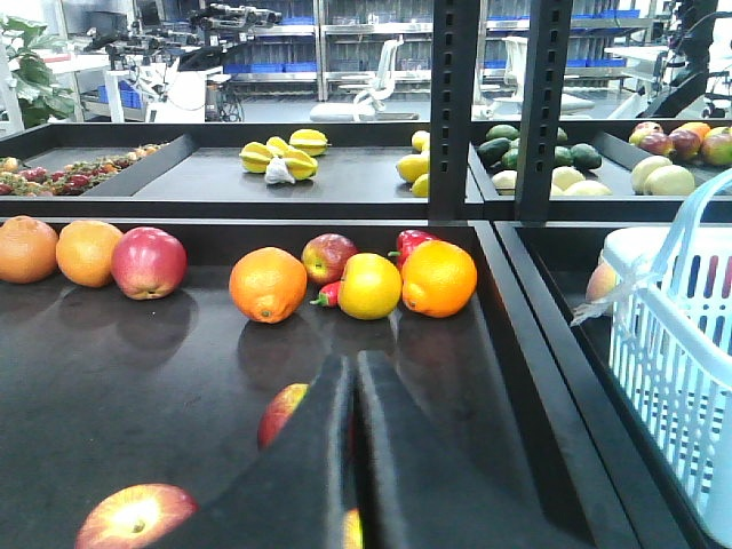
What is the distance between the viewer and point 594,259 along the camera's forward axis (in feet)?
2.726

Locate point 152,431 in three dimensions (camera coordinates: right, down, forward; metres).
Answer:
(-0.183, 0.168, 0.528)

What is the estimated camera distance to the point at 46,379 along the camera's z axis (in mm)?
611

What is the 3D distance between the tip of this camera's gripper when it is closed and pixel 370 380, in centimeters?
2.1

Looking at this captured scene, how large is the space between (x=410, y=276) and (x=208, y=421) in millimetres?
288

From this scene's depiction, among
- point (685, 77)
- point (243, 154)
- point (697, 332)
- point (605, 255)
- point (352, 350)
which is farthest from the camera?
point (685, 77)

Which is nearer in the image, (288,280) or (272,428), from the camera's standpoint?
(272,428)

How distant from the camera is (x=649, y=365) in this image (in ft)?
1.565

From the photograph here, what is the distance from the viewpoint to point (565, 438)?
0.410 metres

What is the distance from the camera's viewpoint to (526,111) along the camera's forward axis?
805mm

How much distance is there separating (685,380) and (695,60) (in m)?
2.389

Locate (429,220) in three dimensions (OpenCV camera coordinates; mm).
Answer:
(120, -47, 860)

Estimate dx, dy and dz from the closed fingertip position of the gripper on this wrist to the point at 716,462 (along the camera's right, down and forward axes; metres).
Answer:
(0.245, 0.112, 0.261)

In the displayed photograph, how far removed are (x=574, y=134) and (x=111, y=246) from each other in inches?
49.98

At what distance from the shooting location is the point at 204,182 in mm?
1327

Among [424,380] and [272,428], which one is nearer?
[272,428]

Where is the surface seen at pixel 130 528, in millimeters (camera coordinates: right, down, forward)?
(-130, 165, 339)

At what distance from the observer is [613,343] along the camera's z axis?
0.558 meters

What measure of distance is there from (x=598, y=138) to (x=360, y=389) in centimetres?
161.1

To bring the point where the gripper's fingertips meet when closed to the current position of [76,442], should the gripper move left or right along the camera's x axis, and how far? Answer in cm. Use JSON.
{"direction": "left", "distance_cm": 24.9}

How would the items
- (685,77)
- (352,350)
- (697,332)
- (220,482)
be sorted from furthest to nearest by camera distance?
(685,77) → (352,350) → (220,482) → (697,332)

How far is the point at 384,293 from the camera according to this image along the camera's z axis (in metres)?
0.676

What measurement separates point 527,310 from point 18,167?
4.414 feet

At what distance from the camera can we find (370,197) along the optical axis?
1.187m

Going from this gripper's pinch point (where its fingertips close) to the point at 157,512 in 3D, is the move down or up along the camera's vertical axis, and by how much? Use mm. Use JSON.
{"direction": "down", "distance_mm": 130}

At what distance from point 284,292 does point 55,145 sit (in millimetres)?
1348

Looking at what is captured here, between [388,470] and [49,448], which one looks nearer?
[388,470]
